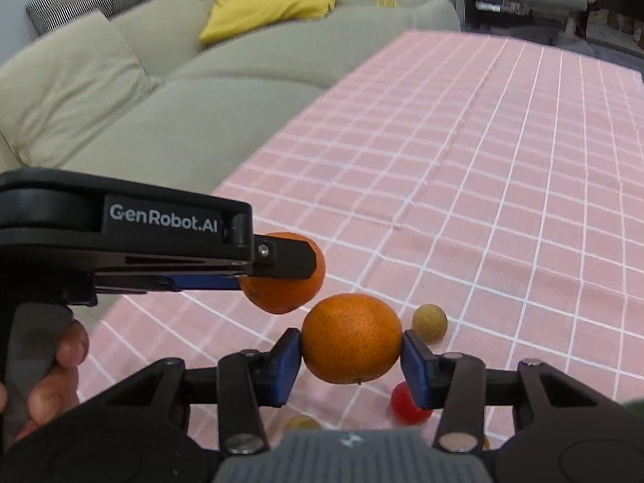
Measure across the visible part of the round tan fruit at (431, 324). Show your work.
True size ≈ 2.9 cm
Edges: (415, 309), (444, 336)
Size in the image = √((444 − 415)² + (336 − 309)²) = 40 px
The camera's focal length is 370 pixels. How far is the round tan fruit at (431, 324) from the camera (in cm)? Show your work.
Distance = focal length × true size ÷ size in the image = 370 × 2.9 ÷ 40 = 26.8 cm
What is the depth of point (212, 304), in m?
0.317
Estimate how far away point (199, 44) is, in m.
1.010
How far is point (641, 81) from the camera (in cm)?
55.0
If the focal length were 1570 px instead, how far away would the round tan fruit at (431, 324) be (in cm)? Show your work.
Distance = focal length × true size ÷ size in the image = 1570 × 2.9 ÷ 40 = 113.8 cm
